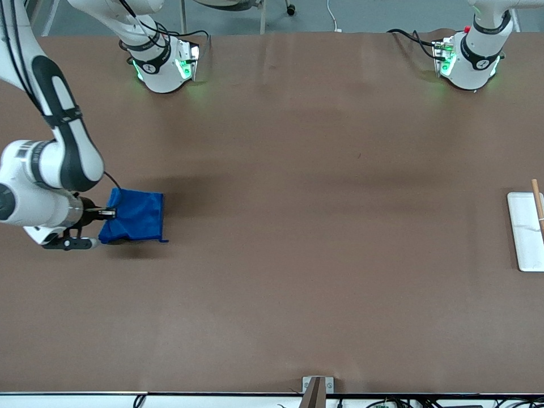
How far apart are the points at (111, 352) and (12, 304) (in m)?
0.332
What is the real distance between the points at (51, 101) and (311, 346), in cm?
81.5
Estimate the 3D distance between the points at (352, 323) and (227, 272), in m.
0.386
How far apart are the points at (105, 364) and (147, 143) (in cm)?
67.9
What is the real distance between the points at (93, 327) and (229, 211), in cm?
49.2
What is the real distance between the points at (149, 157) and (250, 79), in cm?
44.1
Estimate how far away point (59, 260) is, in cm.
110.2
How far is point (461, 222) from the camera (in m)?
1.113
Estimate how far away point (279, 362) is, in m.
0.990
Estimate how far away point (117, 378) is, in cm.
98.2
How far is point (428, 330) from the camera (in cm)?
101.1
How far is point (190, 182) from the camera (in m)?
1.180
